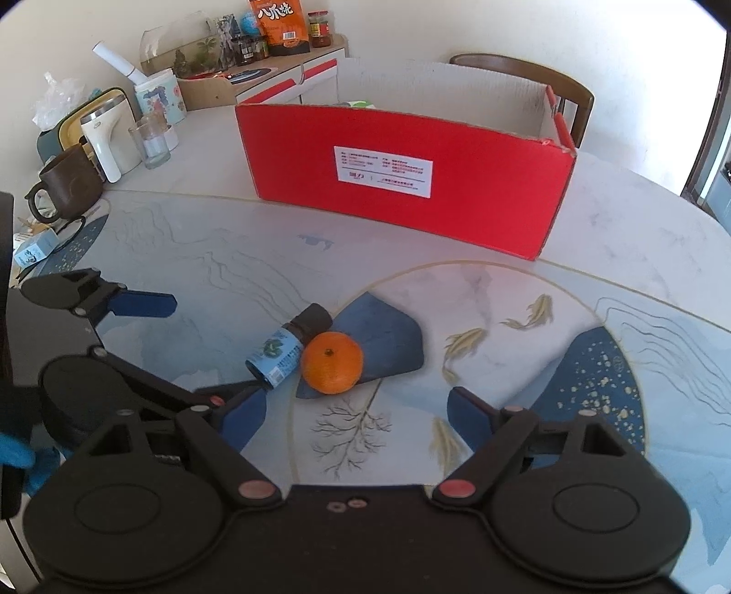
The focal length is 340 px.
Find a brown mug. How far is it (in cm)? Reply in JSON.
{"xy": [82, 182], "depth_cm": 37.3}
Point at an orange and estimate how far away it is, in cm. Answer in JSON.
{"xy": [331, 363], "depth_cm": 18.8}
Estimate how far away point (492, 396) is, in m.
0.20
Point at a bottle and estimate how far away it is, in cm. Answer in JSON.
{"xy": [272, 362], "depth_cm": 19.6}
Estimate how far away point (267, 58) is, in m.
0.84
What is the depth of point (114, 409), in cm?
10.7
